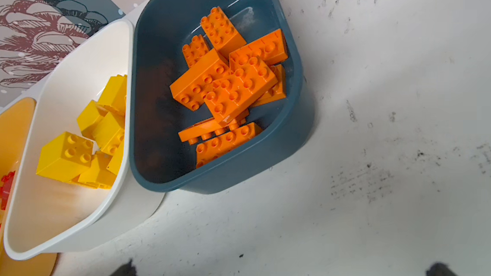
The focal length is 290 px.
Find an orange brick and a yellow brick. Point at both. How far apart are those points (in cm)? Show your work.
Orange brick: at (190, 88), depth ≈ 30.7 cm
Yellow brick: at (66, 155), depth ≈ 29.9 cm
Gap in the image plane ≈ 14.1 cm
Depth gap = 30.7 − 29.9 = 0.8 cm
Straight-line distance = √(gap in the image plane² + depth gap²) = √(14.1² + 0.8²) = 14.1 cm
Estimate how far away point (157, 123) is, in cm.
28.7
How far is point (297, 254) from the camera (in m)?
0.22
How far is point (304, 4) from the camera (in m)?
0.32
